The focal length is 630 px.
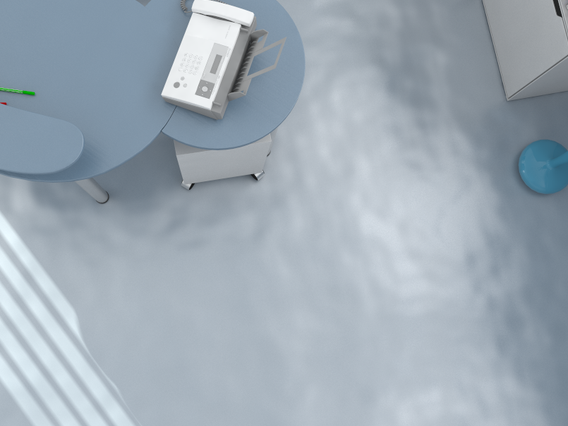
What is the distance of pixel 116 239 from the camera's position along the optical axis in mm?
2781

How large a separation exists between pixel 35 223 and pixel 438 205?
6.04 ft

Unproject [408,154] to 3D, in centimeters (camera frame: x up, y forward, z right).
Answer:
(28, 298, 59)

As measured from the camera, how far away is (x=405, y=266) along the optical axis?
2897 millimetres

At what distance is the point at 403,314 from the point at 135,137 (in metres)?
1.48

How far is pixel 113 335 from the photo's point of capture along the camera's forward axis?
272 centimetres

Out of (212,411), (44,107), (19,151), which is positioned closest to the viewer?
(19,151)

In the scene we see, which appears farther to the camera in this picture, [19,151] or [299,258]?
[299,258]

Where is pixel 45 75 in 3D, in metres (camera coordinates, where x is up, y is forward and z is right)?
(0.46, 2.09, -0.80)

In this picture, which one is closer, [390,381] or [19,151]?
[19,151]

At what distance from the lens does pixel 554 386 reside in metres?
2.88

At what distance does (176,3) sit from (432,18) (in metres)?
1.45

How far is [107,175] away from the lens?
2.82m

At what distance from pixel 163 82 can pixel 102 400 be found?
142 cm

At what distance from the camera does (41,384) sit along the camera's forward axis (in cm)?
265

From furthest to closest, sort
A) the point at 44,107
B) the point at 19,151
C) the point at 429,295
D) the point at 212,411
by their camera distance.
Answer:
the point at 429,295 > the point at 212,411 > the point at 44,107 > the point at 19,151

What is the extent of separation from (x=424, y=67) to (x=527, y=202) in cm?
81

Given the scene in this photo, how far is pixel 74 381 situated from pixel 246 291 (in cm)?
84

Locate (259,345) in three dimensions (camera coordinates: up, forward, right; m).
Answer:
(-0.59, 2.77, -0.11)

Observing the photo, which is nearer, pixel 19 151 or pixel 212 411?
pixel 19 151

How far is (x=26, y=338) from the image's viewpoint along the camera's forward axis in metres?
2.68

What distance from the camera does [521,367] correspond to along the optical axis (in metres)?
2.88

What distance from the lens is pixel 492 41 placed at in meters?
3.10
